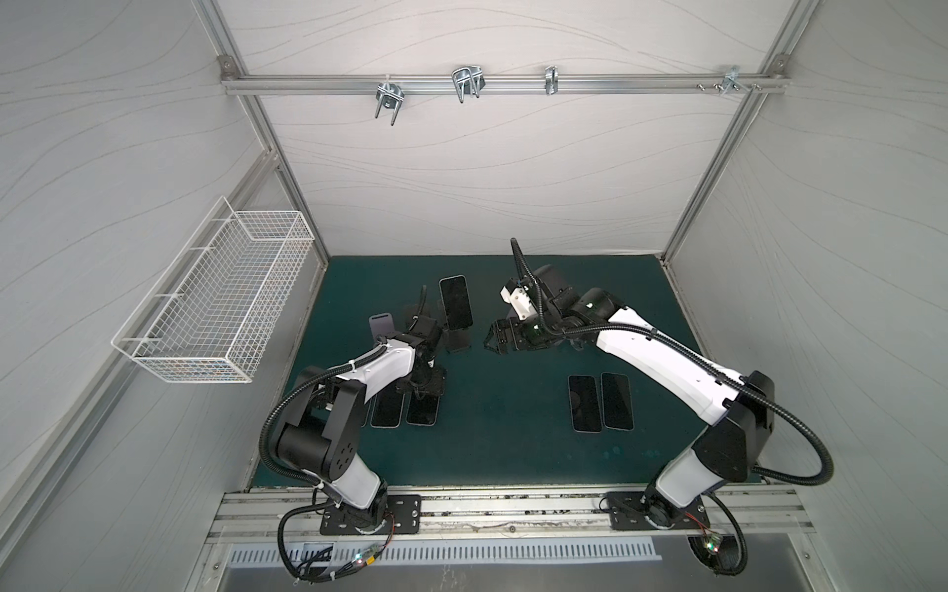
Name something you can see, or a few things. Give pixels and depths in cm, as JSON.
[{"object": "black back-left phone", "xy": [455, 292], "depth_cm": 95.0}, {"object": "purple round stand", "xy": [381, 324], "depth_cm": 94.7}, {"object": "black folding phone stand", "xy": [415, 312], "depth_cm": 95.7}, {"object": "purple front-right phone", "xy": [583, 390], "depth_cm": 92.2}, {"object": "black back-left stand", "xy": [455, 340], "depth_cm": 102.2}, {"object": "aluminium base rail", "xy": [242, 516], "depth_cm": 75.9}]
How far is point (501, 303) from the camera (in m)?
0.744
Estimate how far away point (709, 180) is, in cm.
102.5
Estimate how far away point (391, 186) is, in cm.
105.3
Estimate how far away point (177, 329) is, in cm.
62.8
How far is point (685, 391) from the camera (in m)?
0.478
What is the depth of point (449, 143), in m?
0.951
